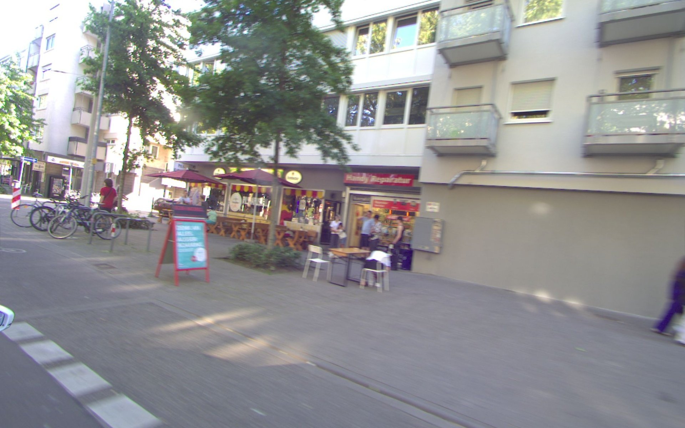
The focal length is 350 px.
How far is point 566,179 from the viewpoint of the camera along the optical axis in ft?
30.5

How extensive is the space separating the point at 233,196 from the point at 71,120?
2457 cm

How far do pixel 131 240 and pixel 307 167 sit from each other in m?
7.53

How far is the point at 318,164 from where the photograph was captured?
14.3 m

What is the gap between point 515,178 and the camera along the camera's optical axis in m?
10.0

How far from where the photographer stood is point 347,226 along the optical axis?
14500mm

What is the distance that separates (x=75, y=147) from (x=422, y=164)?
33.1 metres

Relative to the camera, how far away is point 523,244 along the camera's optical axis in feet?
32.8

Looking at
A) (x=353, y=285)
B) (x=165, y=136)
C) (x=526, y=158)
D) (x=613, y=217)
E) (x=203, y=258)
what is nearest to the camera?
(x=203, y=258)

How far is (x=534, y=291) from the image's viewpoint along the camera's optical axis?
973 centimetres

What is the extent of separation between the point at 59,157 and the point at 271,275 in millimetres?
32260

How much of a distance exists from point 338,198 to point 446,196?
5.01 m

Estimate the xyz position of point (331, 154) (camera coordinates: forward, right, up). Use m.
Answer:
(8.99, -0.33, 1.70)

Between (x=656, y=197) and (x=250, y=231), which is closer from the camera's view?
(x=656, y=197)

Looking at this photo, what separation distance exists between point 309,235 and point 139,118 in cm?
857

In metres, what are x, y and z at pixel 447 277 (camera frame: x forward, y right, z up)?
(11.10, 3.27, -1.64)

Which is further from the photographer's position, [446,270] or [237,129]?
[446,270]

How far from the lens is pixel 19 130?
27.4 meters

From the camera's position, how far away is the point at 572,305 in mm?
8909

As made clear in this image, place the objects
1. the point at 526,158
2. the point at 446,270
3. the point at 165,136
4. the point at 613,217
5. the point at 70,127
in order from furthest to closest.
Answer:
the point at 70,127 > the point at 165,136 > the point at 446,270 > the point at 526,158 > the point at 613,217

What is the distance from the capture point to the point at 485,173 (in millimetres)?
10380

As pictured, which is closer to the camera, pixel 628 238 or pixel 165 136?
pixel 628 238

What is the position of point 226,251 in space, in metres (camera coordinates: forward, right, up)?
(11.12, -3.72, -0.86)
